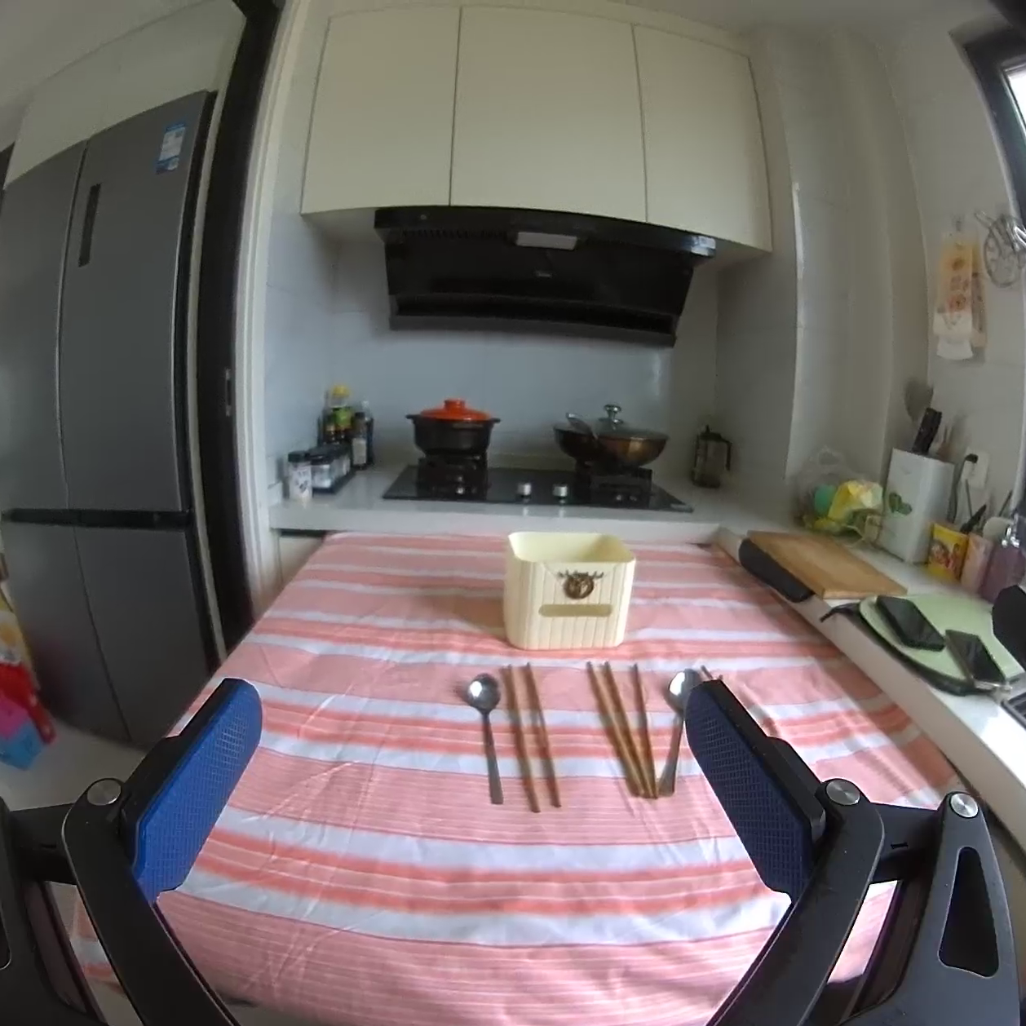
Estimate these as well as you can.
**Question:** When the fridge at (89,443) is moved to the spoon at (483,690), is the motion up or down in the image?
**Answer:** down

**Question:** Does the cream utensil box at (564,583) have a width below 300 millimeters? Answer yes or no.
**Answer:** Yes.

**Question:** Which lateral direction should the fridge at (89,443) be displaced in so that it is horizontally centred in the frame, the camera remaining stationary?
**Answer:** right

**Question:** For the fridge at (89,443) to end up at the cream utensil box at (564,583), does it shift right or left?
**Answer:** right

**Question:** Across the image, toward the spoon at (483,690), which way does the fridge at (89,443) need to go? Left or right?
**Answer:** right

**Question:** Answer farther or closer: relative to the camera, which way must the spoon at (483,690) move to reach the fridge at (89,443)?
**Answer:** farther

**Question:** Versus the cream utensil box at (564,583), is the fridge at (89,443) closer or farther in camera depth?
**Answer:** farther

